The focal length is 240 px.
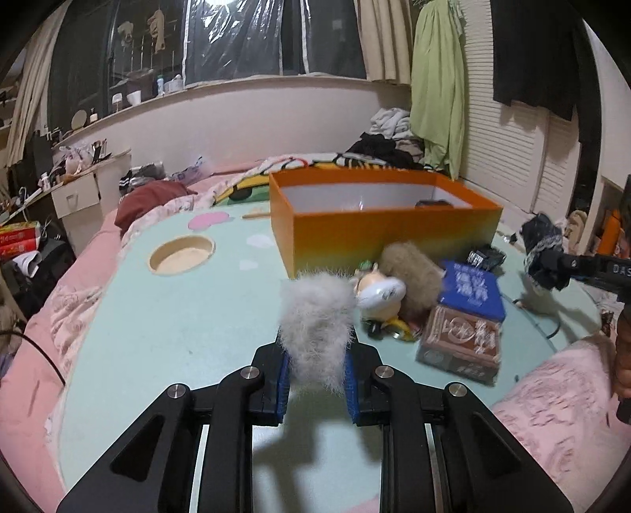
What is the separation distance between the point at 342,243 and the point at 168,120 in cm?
163.4

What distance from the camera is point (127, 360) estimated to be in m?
0.142

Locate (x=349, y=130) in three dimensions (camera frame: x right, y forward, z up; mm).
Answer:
(239, 1477, 912)

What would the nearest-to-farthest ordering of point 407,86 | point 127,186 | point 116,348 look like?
point 116,348 → point 127,186 → point 407,86

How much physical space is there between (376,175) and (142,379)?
0.346 metres

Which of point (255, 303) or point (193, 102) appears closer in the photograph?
point (255, 303)

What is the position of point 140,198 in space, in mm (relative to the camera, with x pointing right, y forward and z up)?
(-738, 812, 277)

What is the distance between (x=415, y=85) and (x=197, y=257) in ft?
5.179

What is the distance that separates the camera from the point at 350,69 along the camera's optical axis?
1237mm

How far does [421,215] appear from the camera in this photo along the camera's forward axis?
0.190 meters

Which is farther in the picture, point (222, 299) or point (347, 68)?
point (347, 68)

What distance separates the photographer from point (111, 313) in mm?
181

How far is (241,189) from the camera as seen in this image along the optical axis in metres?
0.400

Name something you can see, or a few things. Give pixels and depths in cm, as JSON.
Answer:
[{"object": "brown fluffy pompom", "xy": [412, 276], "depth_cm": 16.6}, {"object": "blue box", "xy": [471, 290], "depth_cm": 16.7}, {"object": "open orange box", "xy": [378, 221], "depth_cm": 18.3}, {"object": "grey-white fluffy pompom", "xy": [315, 324], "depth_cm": 9.9}, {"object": "mint-green table", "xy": [165, 324], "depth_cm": 18.0}, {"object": "small cat figurine", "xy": [380, 294], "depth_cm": 15.8}]

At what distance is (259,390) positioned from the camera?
0.237 ft

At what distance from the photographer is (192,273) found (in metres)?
0.239

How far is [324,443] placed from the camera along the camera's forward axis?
0.111 meters

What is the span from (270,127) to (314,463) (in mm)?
1630
